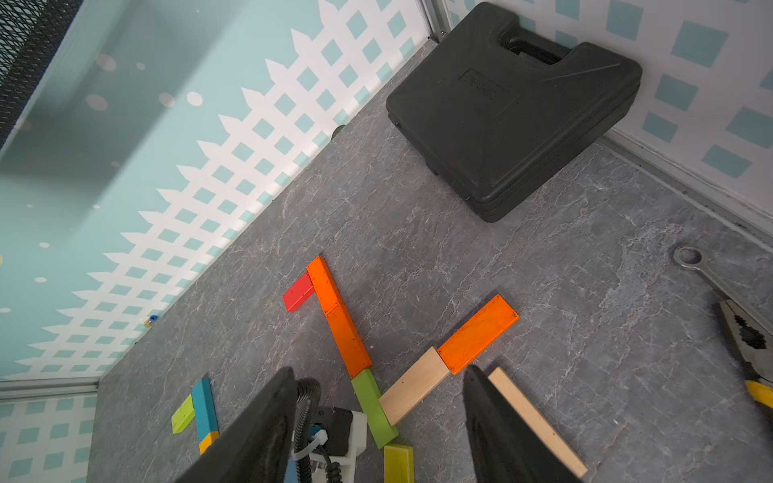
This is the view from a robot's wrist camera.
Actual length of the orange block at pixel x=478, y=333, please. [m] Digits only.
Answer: 0.090
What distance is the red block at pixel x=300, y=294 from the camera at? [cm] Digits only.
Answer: 43.5
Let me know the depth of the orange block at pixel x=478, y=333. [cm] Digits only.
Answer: 28.7
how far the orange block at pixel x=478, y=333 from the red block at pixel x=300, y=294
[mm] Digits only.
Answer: 276
